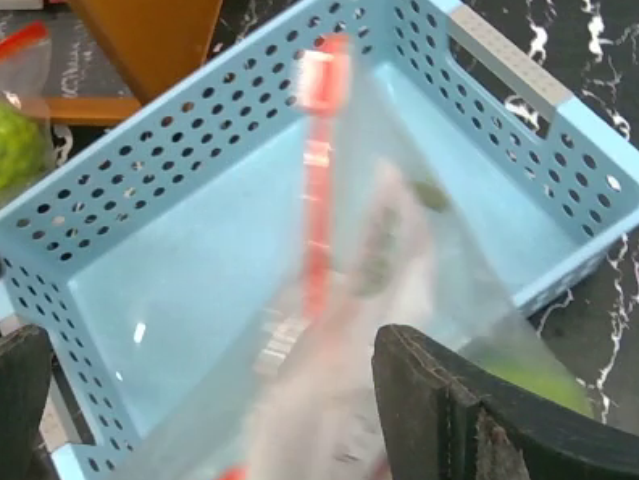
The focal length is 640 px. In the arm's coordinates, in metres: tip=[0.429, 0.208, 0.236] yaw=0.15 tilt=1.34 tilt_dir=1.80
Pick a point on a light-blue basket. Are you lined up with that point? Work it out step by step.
Light-blue basket: pixel (142, 251)
Where the gripper would land if lowered straight down: (352, 464)
Gap right in the picture ≈ -0.128 m
Gap up in the picture ≈ 0.144 m
Picture right, in the arm's axes = (cos(yaw), sin(yaw)) = (cos(0.15), sin(0.15)) = (0.989, 0.149)
Picture up, in the arm's axes = (-sin(yaw), cos(yaw)) = (-0.149, 0.989)
Move = gap right × picture right + gap up × picture up = -0.128 × (0.989, 0.149) + 0.144 × (-0.149, 0.989) = (-0.148, 0.123) m
Target = tip + move = (0.429, 0.208) + (-0.148, 0.123) = (0.281, 0.331) m
Length of the move = √((-0.148)² + 0.123²) = 0.192 m
Lined up (within 0.02 m)? 0.192 ≥ 0.02, so no
